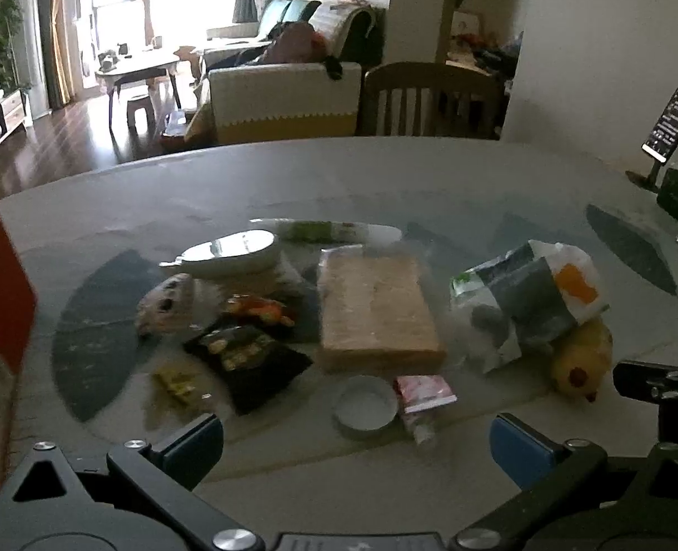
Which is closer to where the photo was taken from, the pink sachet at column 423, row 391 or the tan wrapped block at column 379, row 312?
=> the pink sachet
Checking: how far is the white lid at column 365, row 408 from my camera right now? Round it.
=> 10 inches
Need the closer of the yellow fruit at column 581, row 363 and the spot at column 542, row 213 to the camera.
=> the yellow fruit at column 581, row 363
